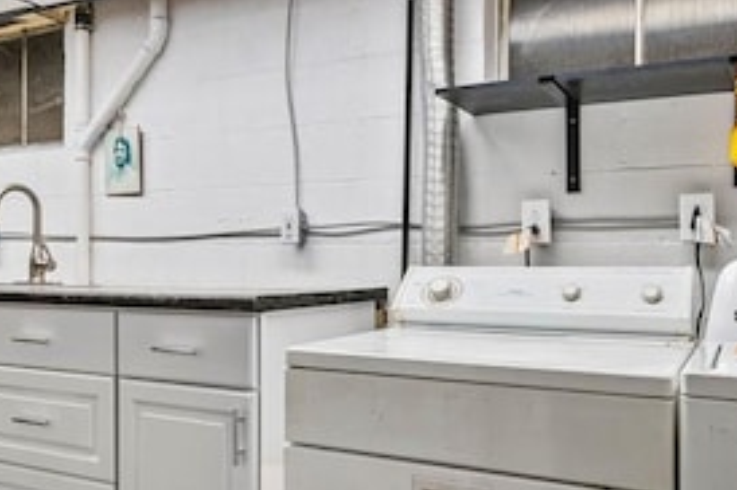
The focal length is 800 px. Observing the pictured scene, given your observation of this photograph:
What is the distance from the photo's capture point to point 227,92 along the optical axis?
2698 millimetres

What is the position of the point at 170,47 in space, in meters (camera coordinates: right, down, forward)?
(-0.70, -0.69, 2.83)

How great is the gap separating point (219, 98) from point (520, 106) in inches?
41.7

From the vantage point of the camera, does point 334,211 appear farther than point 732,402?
Yes

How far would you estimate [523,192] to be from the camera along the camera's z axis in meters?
2.22

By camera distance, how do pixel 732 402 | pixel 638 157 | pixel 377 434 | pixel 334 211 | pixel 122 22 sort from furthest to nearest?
1. pixel 122 22
2. pixel 334 211
3. pixel 638 157
4. pixel 377 434
5. pixel 732 402

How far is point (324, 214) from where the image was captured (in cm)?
251

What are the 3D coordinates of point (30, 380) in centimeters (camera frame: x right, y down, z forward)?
(-93, 37, 217)

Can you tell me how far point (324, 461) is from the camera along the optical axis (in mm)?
1450

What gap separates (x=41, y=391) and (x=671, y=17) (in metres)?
1.93

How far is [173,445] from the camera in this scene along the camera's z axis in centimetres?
192

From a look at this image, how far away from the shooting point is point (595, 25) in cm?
219

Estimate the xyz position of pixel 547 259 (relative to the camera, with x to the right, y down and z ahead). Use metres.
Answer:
(0.48, 0.04, 2.16)

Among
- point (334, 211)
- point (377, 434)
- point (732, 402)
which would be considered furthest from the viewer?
point (334, 211)

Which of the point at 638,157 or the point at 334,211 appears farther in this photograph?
the point at 334,211

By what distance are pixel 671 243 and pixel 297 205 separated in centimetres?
112

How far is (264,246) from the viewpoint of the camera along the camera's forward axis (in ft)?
8.59

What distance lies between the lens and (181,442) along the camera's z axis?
1.91 metres

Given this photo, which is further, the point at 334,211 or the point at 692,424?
the point at 334,211

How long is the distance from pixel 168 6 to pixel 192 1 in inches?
3.9

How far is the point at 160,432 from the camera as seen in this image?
195cm

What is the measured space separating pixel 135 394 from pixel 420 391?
3.02 feet

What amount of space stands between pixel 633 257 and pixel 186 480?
124 centimetres
